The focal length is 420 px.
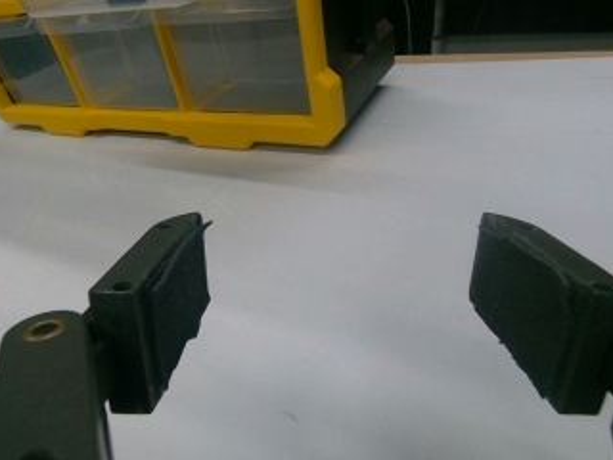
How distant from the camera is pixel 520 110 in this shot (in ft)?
1.01

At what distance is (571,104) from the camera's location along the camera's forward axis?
0.30 m

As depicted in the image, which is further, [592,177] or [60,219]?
[60,219]

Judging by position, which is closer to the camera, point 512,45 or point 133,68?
point 133,68

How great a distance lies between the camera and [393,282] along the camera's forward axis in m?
0.19

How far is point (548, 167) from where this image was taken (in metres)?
0.24

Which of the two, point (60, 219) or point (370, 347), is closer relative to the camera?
point (370, 347)

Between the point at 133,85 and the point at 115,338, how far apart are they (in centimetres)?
32.6

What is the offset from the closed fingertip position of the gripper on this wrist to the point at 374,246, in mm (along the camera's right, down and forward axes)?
(26, 0, 100)

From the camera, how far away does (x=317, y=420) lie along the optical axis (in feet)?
0.48

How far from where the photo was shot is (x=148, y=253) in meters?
0.08

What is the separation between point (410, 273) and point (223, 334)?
9.0 cm

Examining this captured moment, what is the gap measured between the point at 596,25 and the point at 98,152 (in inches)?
58.81

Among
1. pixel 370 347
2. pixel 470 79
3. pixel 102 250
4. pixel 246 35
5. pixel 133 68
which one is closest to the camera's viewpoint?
pixel 370 347

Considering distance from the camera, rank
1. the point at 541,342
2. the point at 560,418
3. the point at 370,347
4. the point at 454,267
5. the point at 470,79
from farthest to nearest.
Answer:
the point at 470,79, the point at 454,267, the point at 370,347, the point at 560,418, the point at 541,342

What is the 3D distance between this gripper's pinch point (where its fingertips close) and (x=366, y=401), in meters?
0.07

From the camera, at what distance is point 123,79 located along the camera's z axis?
0.35 m

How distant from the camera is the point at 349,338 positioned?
0.563 ft

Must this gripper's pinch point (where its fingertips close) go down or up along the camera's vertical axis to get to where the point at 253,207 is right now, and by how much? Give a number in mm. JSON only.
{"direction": "up", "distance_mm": 22}

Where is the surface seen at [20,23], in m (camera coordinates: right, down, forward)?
(-0.242, -0.174, 0.348)

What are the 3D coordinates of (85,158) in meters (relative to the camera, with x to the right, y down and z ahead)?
(-0.192, -0.062, 0.358)

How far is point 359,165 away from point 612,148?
15.3 cm

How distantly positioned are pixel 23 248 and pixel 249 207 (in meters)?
0.14

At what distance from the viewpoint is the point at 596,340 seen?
7.2cm

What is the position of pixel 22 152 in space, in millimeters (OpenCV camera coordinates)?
(-269, -73, 390)

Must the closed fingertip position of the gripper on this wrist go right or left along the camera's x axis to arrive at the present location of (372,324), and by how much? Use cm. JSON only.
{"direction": "right", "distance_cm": 1.9}

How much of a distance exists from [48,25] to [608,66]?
463 millimetres
